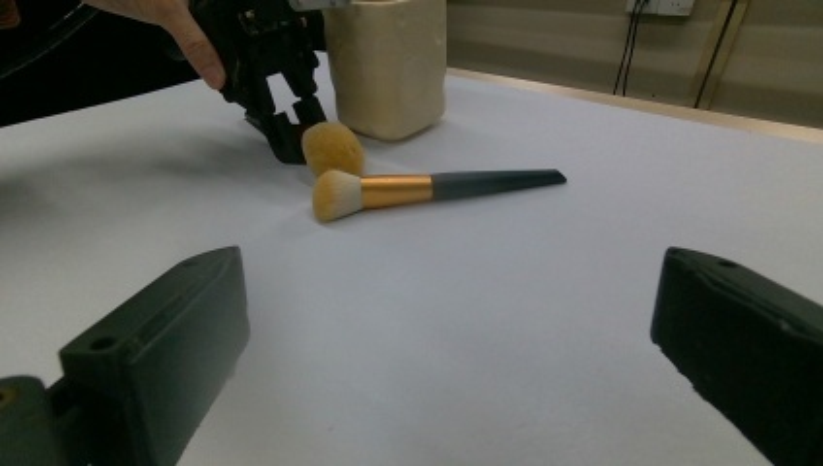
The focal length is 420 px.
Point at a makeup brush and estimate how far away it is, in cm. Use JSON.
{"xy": [332, 150], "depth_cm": 29.2}
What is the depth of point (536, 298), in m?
0.206
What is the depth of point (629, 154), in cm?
32.5
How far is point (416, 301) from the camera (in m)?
0.208
